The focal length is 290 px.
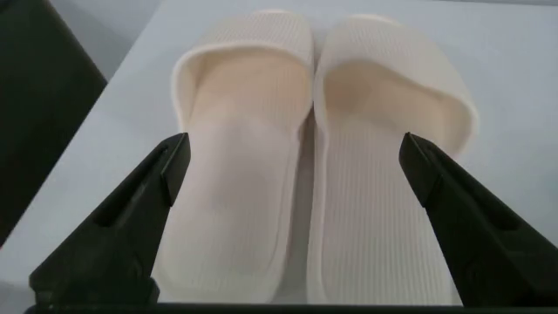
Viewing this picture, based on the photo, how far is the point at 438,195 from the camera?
0.10 meters

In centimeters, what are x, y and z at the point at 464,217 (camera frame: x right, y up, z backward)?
(5.5, -1.8, -8.4)

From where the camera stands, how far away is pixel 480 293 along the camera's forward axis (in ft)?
0.25

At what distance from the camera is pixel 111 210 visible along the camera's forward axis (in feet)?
0.26

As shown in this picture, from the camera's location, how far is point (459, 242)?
0.09m

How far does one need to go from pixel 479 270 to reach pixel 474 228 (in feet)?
0.04

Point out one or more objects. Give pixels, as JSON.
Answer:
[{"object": "cream slippers", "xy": [366, 192]}]

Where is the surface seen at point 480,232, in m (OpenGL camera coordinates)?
(0.055, -0.021, -0.076)

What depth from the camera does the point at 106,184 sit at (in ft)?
0.79

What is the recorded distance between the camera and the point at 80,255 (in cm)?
6.4

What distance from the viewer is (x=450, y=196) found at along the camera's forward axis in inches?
3.55

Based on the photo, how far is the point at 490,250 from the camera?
73 millimetres
